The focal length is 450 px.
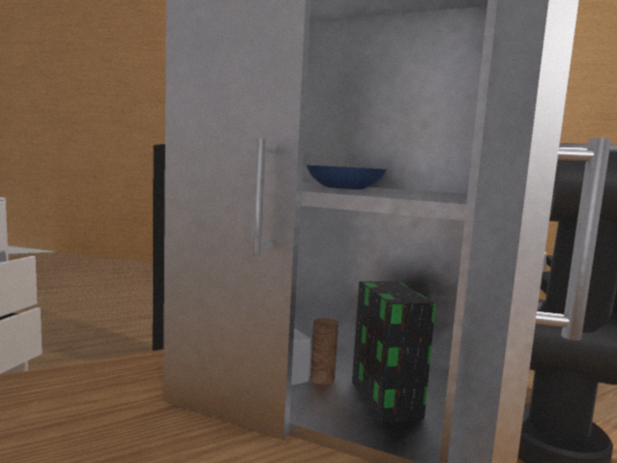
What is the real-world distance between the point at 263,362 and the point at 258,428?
0.279 feet

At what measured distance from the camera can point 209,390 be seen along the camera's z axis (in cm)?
56.7

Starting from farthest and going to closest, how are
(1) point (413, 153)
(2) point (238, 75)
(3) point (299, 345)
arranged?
(1) point (413, 153)
(3) point (299, 345)
(2) point (238, 75)

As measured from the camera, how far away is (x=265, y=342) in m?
0.525

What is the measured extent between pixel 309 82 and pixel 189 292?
0.405 meters

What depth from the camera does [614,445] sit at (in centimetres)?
56.3

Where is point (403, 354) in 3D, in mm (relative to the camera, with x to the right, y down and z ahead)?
(116, 149, 545)

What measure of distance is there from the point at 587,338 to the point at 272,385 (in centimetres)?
35.2

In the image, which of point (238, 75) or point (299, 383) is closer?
point (238, 75)

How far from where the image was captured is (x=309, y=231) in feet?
2.556

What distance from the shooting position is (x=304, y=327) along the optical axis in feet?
2.640

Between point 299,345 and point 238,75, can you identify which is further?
point 299,345

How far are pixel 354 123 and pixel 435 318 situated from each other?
339mm

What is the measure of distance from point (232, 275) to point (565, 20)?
0.408 metres

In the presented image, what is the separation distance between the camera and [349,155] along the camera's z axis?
735 mm

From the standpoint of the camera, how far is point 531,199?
25.1 cm

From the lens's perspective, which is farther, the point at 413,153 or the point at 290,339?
the point at 413,153

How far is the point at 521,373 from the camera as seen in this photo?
0.264m

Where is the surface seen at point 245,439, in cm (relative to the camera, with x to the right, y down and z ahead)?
(-7.6, 24.8, 53.4)

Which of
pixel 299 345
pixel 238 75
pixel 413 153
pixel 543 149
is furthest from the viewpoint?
pixel 413 153

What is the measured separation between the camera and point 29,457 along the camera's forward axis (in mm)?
481

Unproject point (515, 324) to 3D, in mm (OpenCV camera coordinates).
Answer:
(121, 54, 261)

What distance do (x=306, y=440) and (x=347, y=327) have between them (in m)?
0.260
